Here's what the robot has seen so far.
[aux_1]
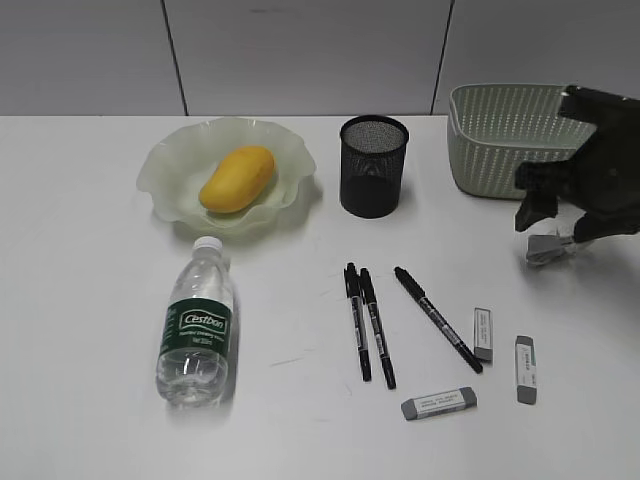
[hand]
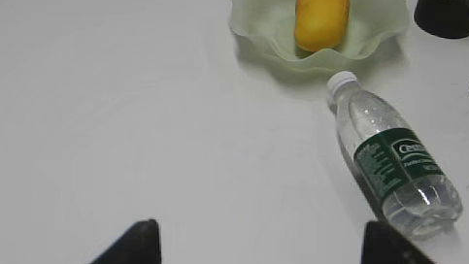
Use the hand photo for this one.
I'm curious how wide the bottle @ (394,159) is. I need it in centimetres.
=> 6.8 centimetres.
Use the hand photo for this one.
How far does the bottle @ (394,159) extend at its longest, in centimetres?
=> 17.6 centimetres.
